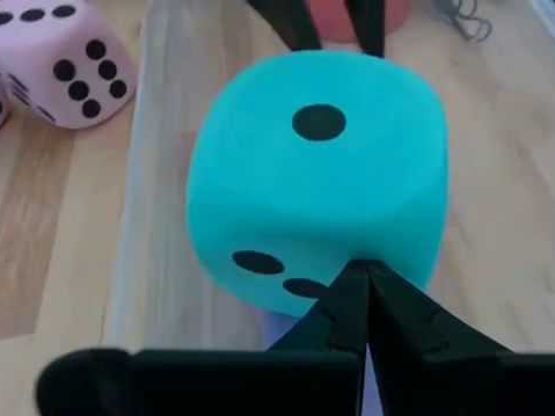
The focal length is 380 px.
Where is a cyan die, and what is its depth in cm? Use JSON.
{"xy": [318, 183], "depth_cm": 10.6}
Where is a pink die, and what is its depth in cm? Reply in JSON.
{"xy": [46, 41], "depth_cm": 26.9}
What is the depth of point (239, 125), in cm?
11.6
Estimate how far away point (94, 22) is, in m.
0.289
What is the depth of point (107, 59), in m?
0.305
